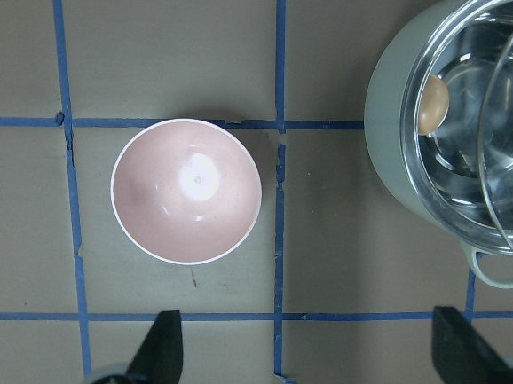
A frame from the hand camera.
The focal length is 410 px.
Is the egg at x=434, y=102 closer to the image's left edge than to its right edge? no
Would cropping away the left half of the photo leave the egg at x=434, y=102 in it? yes
